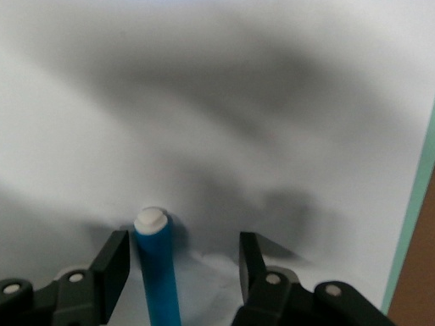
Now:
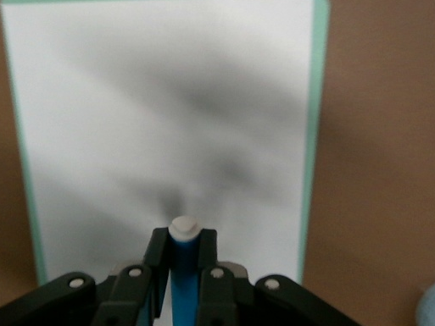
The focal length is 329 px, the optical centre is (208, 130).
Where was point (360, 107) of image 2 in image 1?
out of view
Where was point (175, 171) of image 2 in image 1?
[192, 168]
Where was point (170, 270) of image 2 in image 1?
on the gripper
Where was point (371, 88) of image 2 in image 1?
out of view
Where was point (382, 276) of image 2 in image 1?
out of view
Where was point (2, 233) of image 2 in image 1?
out of view
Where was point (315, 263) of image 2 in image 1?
[396, 316]
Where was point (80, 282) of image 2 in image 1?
on the gripper
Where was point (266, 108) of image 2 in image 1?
[357, 73]
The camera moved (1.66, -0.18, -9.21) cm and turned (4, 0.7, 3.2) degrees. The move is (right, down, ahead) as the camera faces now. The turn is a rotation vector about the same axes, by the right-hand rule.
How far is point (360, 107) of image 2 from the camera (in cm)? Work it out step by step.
Same point in image 1: out of view, so can't triangulate
Depth by eye ≈ 22.1 cm
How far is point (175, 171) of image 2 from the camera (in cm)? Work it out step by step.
Same point in image 1: (192, 168)
Lens distortion: small
With the camera's turn undone = (192, 168) rotated by (-4, -0.7, -3.2) degrees = (191, 192)
Shift in y = 192 - 171 = 21 px
Pixels from centre = 192 - 130 = 62 px
Depth = (focal length × move down - pixels from centre × move ahead) / shift = (329 × (-0.18) - 62 × (-9.21)) / 21 = (-59.22 - (-571.02)) / 21 = 511.8 / 21 = 24.4 cm
